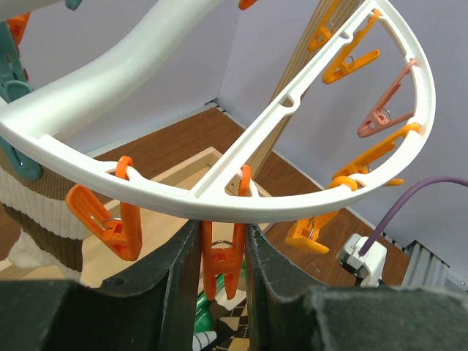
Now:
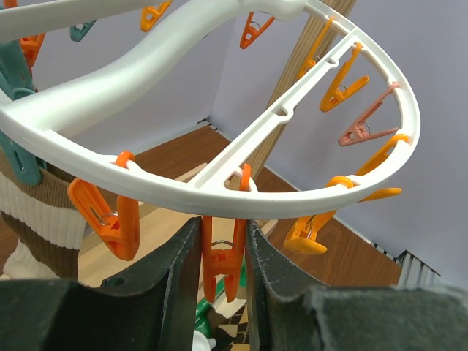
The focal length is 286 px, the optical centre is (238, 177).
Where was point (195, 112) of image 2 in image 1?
[202, 93]
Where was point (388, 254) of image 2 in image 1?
[397, 243]
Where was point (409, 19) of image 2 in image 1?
out of view
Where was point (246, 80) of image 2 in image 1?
[256, 59]
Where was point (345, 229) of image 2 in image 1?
[353, 218]
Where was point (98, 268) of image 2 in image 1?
[101, 253]
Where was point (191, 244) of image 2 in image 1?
on the gripper
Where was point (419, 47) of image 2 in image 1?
[445, 25]
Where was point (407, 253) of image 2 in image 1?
[416, 243]
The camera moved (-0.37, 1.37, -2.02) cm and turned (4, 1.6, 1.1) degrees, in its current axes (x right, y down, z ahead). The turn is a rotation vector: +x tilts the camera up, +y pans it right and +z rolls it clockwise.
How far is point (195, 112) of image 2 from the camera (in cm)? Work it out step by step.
Match in image 1: (202, 93)
Lens distortion: small
Without the rotation = (202, 93) rotated by (-4, -1.6, -1.1) degrees = (193, 115)
Disparity in y = 115 - 112 = 3 px, too small to triangulate
Depth ≈ 91.9 cm
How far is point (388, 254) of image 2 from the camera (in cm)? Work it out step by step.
Match in image 1: (397, 243)
Lens distortion: small
Without the rotation = (397, 243) rotated by (-4, -1.6, -1.1) degrees = (391, 260)
Disparity in y = 260 - 254 = 6 px, too small to triangulate
Depth ≈ 79.2 cm
